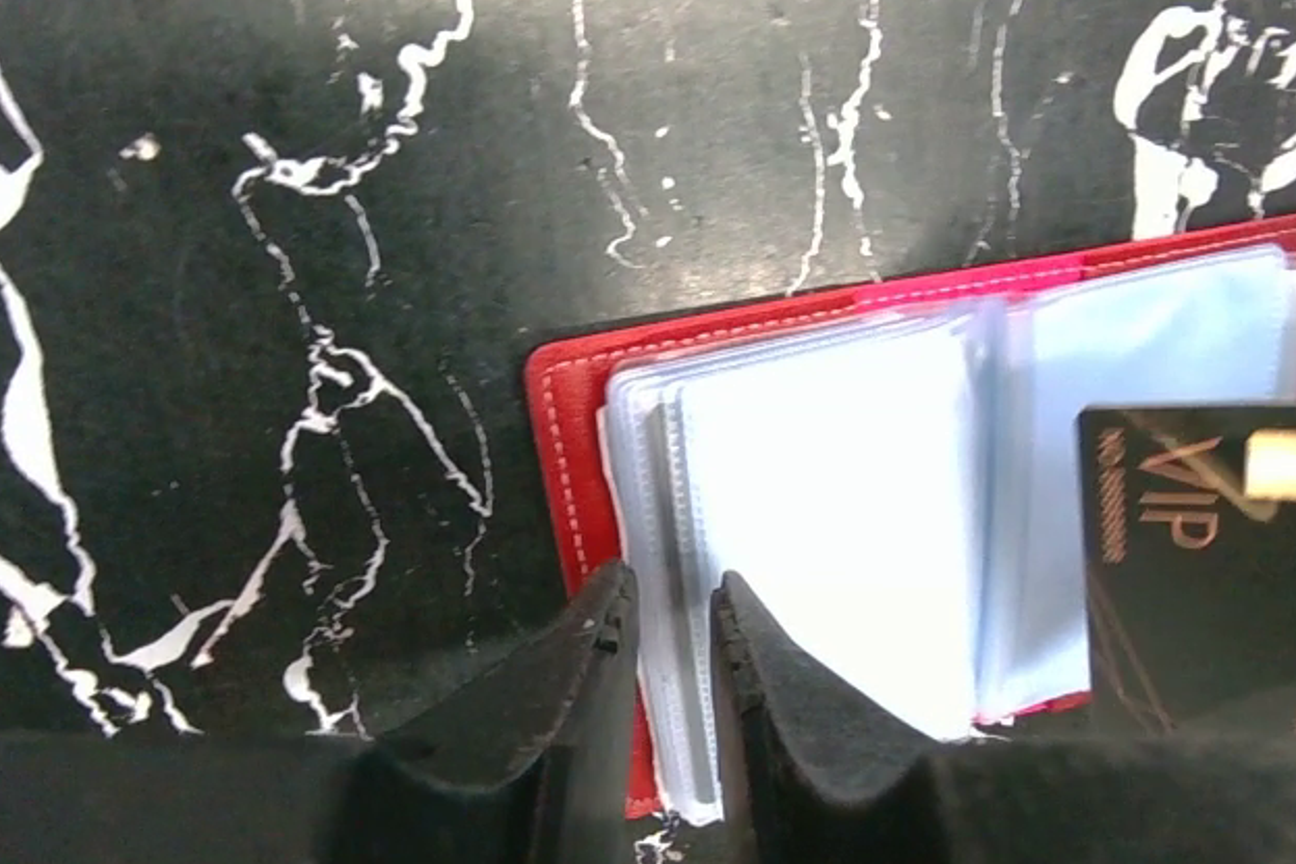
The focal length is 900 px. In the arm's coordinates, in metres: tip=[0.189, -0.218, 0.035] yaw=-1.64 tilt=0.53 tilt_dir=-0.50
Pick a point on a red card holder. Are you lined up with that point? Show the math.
Red card holder: pixel (568, 372)
Spot straight below the gripper: (661, 569)
Offset right in the image: about -0.013 m
Offset up in the image: about 0.033 m
Image right, in the arm's axes = (cos(yaw), sin(yaw)) = (cos(-1.64), sin(-1.64)) = (-0.069, -0.998)
Image up, in the arm's axes = (-sin(yaw), cos(yaw)) = (0.998, -0.069)
Move = offset right * image right + offset up * image up = -0.013 * (-0.069, -0.998) + 0.033 * (0.998, -0.069) = (0.034, 0.011) m
Target = tip + move = (0.189, -0.218) + (0.034, 0.011) = (0.223, -0.207) m
Distance to move = sqrt(0.034^2 + 0.011^2) = 0.036 m
Lined up (within 0.02 m)? 0.036 >= 0.02, so no
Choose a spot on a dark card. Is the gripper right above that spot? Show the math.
Dark card: pixel (1278, 514)
Spot straight below the gripper: (661, 569)
Offset right in the image: about 0.081 m
Offset up in the image: about 0.021 m
Image right, in the arm's axes = (cos(yaw), sin(yaw)) = (cos(-1.64), sin(-1.64)) = (-0.069, -0.998)
Image up, in the arm's axes = (-sin(yaw), cos(yaw)) = (0.998, -0.069)
Move = offset right * image right + offset up * image up = 0.081 * (-0.069, -0.998) + 0.021 * (0.998, -0.069) = (0.015, -0.082) m
Target = tip + move = (0.189, -0.218) + (0.015, -0.082) = (0.204, -0.300) m
Distance to move = sqrt(0.015^2 + (-0.082)^2) = 0.083 m
Lined up (within 0.02 m)? 0.083 >= 0.02, so no
